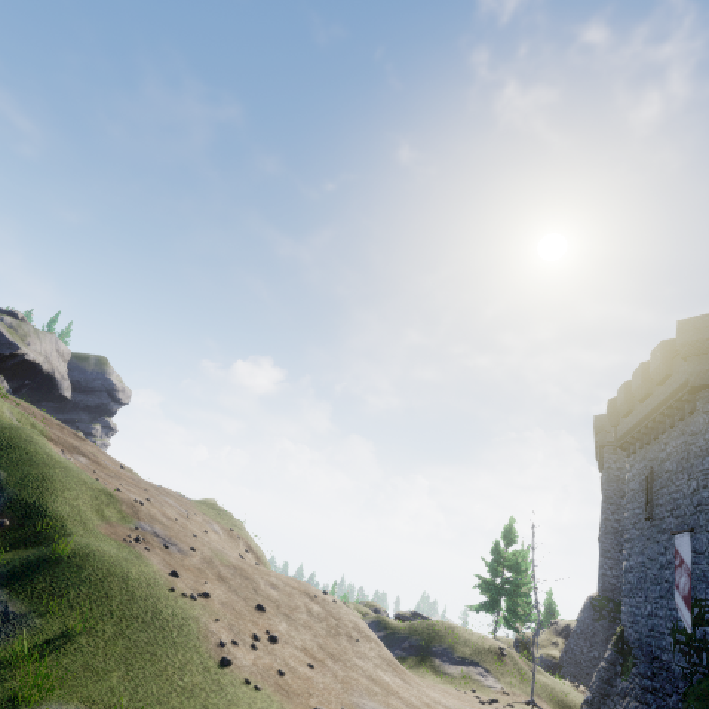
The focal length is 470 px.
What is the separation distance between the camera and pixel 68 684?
26.0 feet

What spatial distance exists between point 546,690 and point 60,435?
1246 inches

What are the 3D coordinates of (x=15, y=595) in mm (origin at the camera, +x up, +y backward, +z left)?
(-5503, -9924, 7744)

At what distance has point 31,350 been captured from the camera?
6134 centimetres

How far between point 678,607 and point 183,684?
67.1ft

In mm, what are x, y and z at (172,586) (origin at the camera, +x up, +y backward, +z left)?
(-6474, -12524, 5100)

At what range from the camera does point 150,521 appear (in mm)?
17890

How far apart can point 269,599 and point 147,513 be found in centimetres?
642

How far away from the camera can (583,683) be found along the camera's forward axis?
131 feet

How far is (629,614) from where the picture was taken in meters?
25.4

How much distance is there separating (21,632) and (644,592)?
26398 mm

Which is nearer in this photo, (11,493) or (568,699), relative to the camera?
(11,493)

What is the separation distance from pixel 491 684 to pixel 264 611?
54.8 ft

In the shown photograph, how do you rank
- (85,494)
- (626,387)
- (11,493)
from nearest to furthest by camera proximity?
1. (11,493)
2. (85,494)
3. (626,387)

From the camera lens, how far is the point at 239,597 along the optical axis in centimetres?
1491

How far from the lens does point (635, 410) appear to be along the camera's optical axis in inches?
1116

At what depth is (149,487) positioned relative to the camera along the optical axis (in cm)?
2541

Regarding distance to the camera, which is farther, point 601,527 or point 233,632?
point 601,527

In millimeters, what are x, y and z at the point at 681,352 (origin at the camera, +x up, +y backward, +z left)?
(7, -22519, -14308)

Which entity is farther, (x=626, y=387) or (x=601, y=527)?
(x=601, y=527)

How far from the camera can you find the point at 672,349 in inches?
967

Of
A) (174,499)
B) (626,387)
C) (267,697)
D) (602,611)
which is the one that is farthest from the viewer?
(602,611)

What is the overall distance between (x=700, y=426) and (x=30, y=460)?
2740 cm
